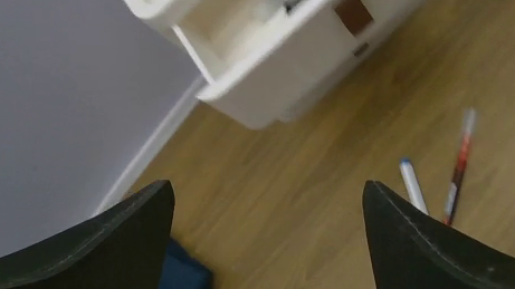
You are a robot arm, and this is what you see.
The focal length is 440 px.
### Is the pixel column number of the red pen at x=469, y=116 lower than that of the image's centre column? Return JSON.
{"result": "no"}

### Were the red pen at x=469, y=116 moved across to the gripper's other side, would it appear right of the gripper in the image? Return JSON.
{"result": "no"}

